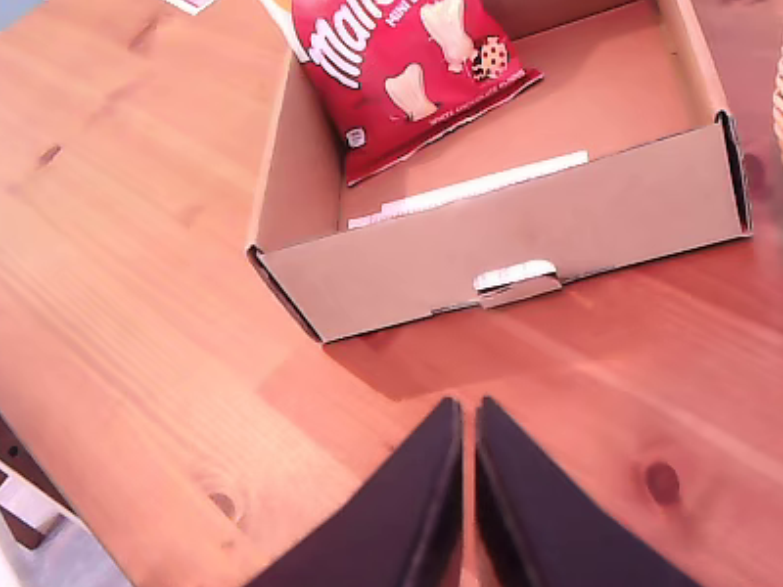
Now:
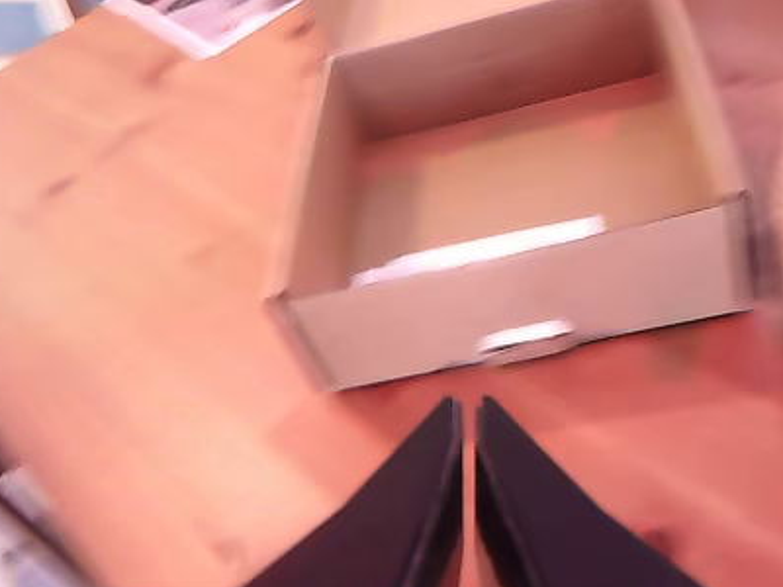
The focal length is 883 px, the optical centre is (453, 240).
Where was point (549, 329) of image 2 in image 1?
[539, 268]
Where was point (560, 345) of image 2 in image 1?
[552, 283]
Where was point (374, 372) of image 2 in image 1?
[362, 322]
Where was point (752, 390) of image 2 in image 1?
[751, 317]
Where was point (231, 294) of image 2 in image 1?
[221, 253]
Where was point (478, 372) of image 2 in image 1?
[469, 316]
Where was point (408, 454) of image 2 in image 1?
on the gripper
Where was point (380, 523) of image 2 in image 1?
on the gripper
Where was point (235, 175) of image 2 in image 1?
[222, 132]
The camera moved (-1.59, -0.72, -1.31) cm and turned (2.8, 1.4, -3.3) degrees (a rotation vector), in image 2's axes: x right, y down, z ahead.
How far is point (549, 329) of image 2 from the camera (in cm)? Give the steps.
In image 1: (539, 268)
Lens distortion: small
With the camera's turn undone = (539, 268) rotated by (-2.8, -1.4, 3.3) degrees = (514, 315)
Parallax in x = 514 − 549 = -35 px
Pixels from centre = 514 − 453 = 61 px
Depth = (focal length × move right − pixels from centre × move ahead) ÷ parallax = (883 × (-1.59) − 61 × (-1.31)) ÷ (-35) = (-1403.97 − (-79.91)) ÷ (-35) = -1324.06 ÷ (-35) = 37.8 cm
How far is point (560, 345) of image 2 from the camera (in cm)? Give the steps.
In image 1: (552, 283)
Lens distortion: small
With the camera's turn undone = (552, 283) rotated by (-2.8, -1.4, 3.3) degrees = (527, 331)
Parallax in x = 527 − 560 = -33 px
Pixels from centre = 527 − 453 = 74 px
Depth = (focal length × move right − pixels from centre × move ahead) ÷ parallax = (883 × (-1.59) − 74 × (-1.31)) ÷ (-33) = (-1403.97 − (-96.94)) ÷ (-33) = -1307.03 ÷ (-33) = 39.6 cm
